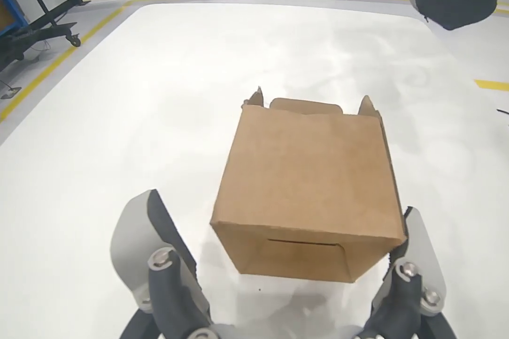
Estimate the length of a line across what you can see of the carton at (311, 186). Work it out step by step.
Actual span ≈ 7.9 cm
Edges: (221, 181), (397, 192)
Span in pixels = √((397 - 221)² + (192 - 181)²) = 176 px
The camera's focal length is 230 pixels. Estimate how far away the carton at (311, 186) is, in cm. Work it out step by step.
Depth = focal length × actual span / span in pixels = 230 × 7.9 / 176 = 10.3 cm
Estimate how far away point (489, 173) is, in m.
0.219
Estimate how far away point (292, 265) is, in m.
0.128
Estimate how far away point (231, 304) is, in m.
0.145
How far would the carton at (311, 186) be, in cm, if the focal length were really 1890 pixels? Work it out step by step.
Depth = focal length × actual span / span in pixels = 1890 × 7.9 / 176 = 84.8 cm
